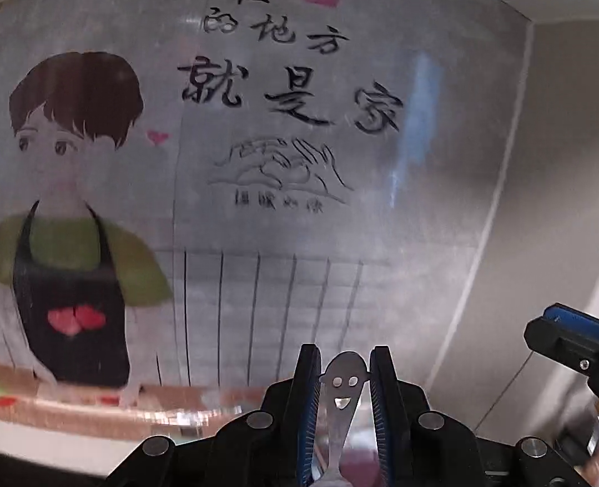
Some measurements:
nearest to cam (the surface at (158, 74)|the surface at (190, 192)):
the surface at (158, 74)
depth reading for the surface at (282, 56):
11.9 inches
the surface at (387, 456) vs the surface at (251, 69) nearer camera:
the surface at (387, 456)
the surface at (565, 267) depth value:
11.7 inches
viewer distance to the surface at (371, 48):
12.3 inches
